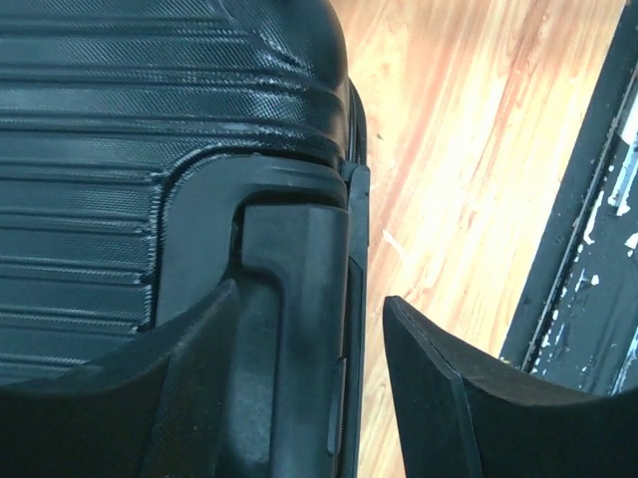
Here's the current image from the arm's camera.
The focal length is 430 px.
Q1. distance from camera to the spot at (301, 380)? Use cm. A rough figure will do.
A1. 17

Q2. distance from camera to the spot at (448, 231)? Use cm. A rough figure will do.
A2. 37

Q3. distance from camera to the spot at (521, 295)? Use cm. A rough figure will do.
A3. 36

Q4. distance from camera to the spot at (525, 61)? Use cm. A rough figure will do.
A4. 37

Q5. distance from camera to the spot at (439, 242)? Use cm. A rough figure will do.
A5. 37

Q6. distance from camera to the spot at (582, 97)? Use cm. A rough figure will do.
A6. 36

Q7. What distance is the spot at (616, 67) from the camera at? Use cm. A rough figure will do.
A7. 36

